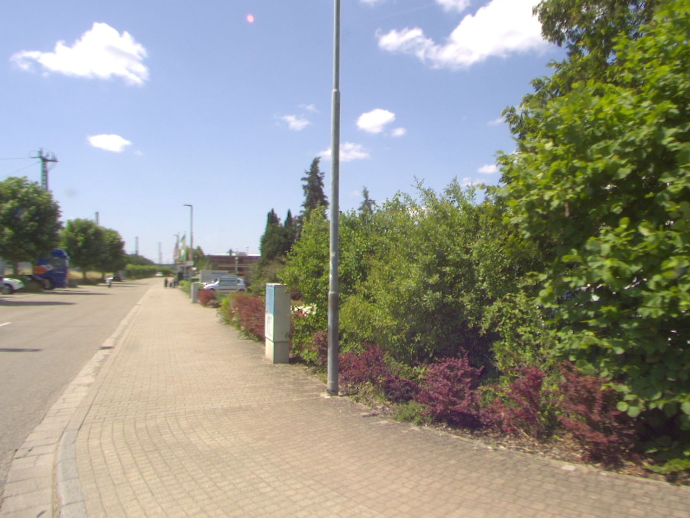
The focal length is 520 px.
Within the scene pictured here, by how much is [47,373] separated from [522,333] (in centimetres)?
747

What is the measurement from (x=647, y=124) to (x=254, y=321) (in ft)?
34.3

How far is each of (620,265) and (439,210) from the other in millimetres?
3251

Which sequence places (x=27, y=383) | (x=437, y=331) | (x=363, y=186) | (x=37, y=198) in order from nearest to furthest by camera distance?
1. (x=437, y=331)
2. (x=27, y=383)
3. (x=363, y=186)
4. (x=37, y=198)

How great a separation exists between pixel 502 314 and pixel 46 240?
46.5m

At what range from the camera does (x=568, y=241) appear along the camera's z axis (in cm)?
437

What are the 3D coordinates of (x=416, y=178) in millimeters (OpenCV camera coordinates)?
(923, -985, 6637)

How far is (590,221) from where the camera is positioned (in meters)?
4.32

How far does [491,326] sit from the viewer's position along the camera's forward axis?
5.31 meters

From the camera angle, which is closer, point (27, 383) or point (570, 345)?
point (570, 345)

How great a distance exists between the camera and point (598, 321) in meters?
4.35

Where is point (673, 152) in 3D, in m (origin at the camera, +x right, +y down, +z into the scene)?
(2.31, -0.72, 3.48)

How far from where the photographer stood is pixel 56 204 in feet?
149

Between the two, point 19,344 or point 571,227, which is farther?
point 19,344

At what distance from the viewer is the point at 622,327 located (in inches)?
151

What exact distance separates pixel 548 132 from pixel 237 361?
7043 millimetres

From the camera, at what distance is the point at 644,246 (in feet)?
12.9

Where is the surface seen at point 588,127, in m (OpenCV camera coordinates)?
(2.03, -1.05, 4.18)

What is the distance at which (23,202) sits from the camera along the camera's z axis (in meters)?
43.0

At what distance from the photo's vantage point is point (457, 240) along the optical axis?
6170 millimetres

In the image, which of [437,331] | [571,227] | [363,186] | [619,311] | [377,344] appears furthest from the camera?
[363,186]

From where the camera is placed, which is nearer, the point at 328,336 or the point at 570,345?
the point at 570,345

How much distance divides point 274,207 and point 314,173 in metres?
3.24
